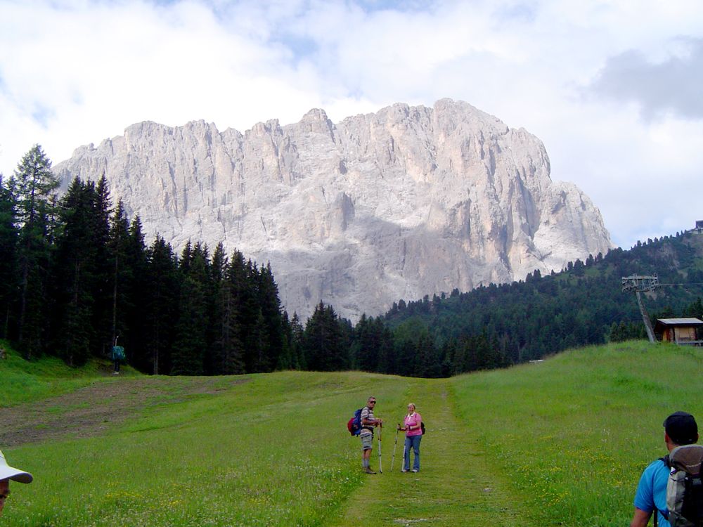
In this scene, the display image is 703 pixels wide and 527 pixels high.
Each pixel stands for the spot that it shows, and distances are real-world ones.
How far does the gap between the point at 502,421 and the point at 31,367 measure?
4170 centimetres

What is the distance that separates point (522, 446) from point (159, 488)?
41.9ft

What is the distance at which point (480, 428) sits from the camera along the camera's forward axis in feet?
96.0

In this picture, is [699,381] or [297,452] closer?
[297,452]

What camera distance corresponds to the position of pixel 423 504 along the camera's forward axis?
15070 millimetres

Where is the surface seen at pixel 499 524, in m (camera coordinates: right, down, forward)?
(3.04, 5.36, 12.68)

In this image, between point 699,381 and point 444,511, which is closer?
point 444,511

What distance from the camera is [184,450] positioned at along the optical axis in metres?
24.8

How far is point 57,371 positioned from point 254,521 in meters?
50.5

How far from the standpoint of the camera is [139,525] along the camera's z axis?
38.9 ft

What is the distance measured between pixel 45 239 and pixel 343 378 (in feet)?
102

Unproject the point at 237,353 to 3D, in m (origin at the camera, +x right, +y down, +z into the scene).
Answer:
(-14.25, 11.18, 77.00)

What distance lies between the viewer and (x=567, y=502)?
44.0 ft

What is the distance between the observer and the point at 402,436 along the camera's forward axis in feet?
92.7

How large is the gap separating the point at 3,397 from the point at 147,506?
115 feet

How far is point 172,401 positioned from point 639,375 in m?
33.3

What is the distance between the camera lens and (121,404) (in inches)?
1762

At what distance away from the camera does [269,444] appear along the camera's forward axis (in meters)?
25.6

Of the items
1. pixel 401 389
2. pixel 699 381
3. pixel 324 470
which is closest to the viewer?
pixel 324 470

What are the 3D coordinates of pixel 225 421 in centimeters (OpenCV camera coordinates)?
(-772, 966, 3778)

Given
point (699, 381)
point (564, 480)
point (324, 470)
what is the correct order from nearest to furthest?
1. point (564, 480)
2. point (324, 470)
3. point (699, 381)

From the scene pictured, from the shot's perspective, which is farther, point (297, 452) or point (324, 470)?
point (297, 452)

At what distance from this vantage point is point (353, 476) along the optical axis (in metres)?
18.6
